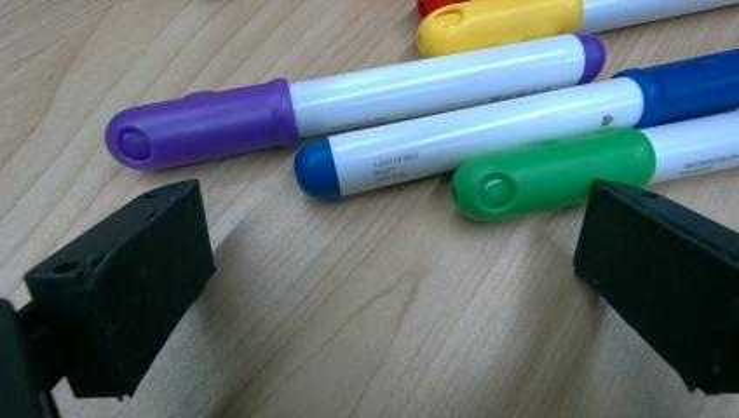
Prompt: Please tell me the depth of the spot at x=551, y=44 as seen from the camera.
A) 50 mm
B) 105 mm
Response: B

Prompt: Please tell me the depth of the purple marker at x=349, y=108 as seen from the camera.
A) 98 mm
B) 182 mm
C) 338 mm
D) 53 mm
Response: A

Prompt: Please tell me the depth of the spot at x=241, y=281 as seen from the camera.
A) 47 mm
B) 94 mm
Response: B

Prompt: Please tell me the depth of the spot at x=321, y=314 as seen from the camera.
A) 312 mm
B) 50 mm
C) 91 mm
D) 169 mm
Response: C

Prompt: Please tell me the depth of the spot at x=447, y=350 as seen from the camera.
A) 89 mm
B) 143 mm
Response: A

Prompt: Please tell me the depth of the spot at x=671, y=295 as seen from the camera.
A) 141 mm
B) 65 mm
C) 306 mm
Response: B

